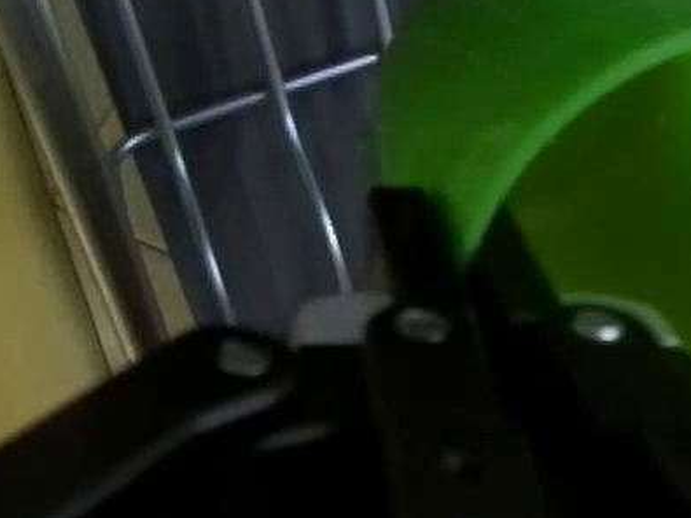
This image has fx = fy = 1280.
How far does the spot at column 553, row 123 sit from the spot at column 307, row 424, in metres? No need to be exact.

0.05 metres.

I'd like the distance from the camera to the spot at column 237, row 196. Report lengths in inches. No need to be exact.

14 inches.

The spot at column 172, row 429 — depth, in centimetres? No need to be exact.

11 centimetres.

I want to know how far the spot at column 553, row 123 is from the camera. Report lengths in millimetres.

153 millimetres.

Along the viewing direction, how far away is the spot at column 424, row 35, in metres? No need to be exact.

0.20 metres.

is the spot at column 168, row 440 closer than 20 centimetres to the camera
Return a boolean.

True

